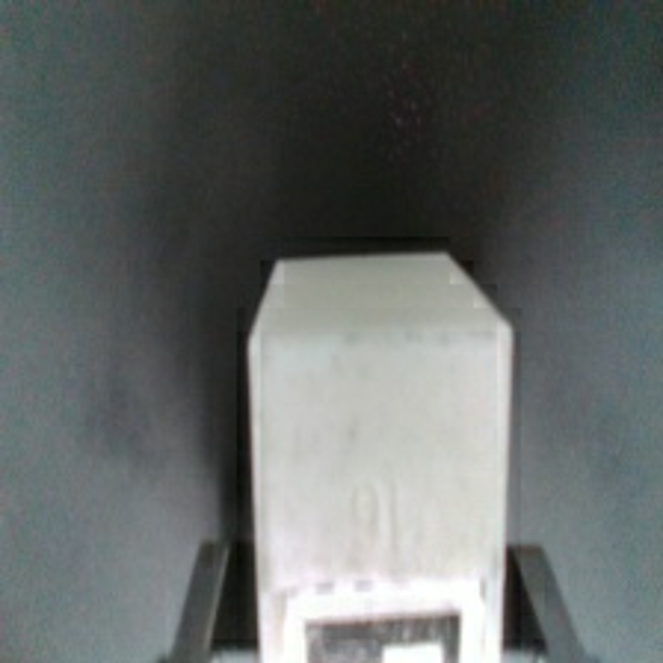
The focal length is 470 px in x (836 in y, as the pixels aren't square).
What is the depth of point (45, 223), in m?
0.077
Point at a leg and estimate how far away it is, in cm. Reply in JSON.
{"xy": [374, 415], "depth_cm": 5.5}
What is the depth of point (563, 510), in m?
0.095
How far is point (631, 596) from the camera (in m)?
0.099
